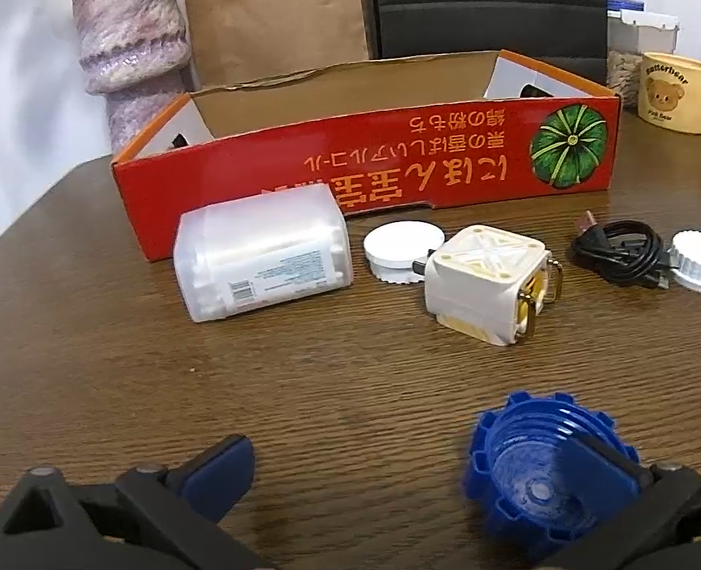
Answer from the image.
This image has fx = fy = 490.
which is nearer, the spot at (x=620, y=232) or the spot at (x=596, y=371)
spot at (x=596, y=371)

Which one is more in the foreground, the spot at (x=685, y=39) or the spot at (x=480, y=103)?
spot at (x=480, y=103)

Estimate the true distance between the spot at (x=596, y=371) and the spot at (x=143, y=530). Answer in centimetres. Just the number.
17.1

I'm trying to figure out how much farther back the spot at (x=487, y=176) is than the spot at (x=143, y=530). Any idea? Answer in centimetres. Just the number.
22.2

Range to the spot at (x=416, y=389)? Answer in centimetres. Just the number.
18.6

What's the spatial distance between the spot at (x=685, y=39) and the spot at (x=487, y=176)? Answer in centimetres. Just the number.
55.3

